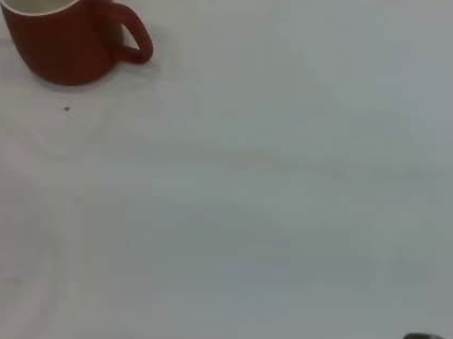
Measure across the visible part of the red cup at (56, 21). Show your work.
True size ≈ 9.2 cm
Opposite edges: (12, 37), (113, 2)
Size in the image = √((113 − 12)² + (37 − 2)²) = 107 px
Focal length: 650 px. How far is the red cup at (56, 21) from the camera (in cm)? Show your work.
Depth = focal length × true size ÷ size in the image = 650 × 9.2 ÷ 107 = 55.9 cm
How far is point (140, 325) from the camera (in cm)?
49.1
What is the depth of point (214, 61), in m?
0.61
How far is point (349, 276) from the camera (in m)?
0.50
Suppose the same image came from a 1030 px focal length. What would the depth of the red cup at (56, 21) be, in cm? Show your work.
Depth = focal length × true size ÷ size in the image = 1030 × 9.2 ÷ 107 = 88.6 cm
